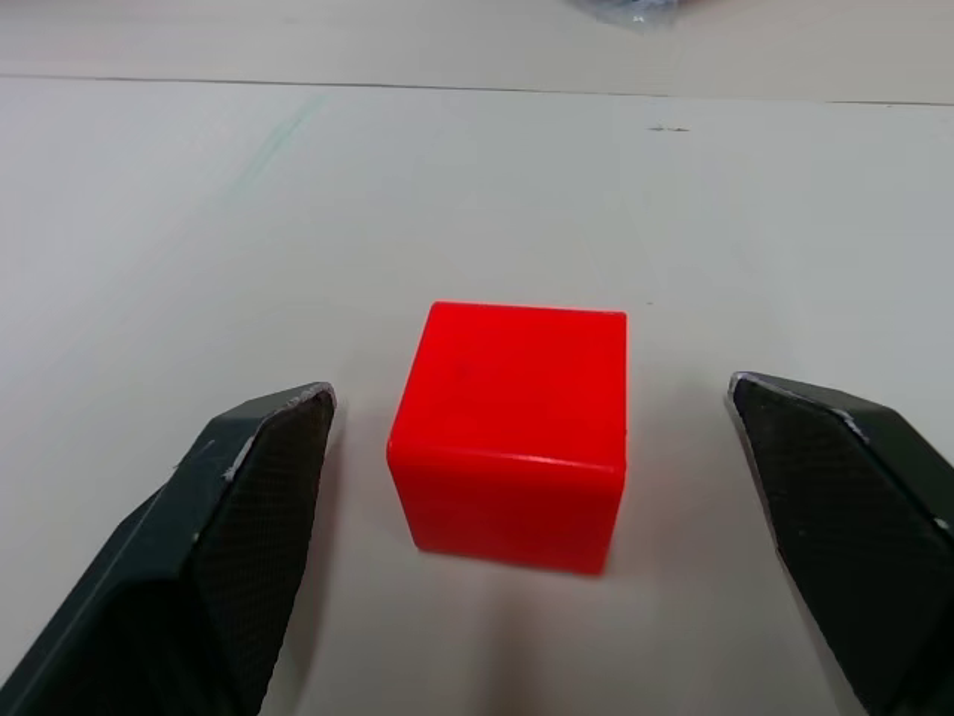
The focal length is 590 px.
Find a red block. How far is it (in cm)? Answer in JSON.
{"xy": [510, 433], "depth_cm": 7.5}
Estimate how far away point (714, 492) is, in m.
0.096
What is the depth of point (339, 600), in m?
0.090
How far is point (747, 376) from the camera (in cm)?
9.3
